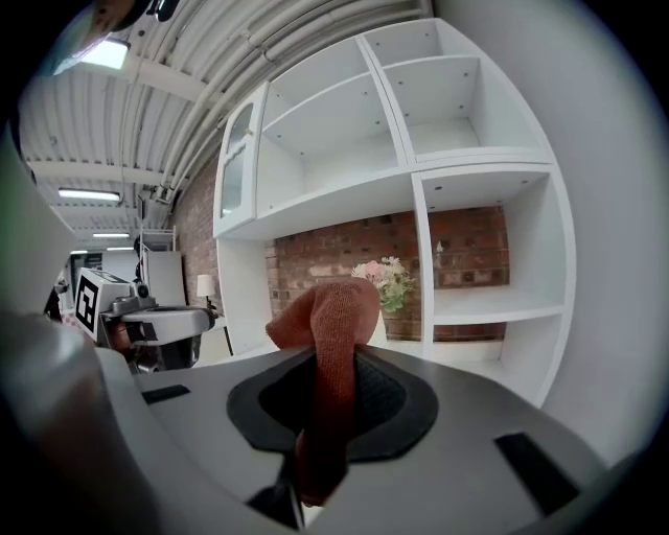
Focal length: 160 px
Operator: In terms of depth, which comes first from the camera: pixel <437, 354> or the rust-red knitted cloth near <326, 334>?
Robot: the rust-red knitted cloth near <326, 334>
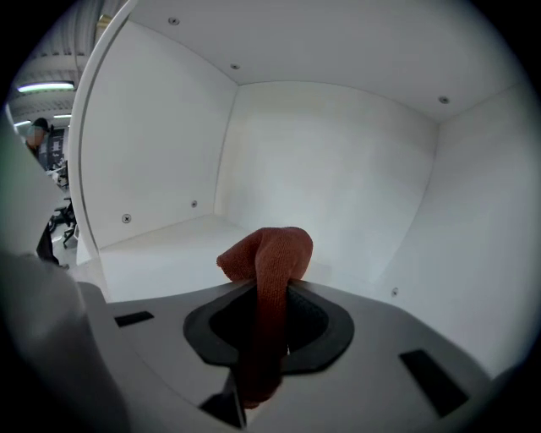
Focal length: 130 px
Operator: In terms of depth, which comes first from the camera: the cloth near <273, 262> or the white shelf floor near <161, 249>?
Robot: the cloth
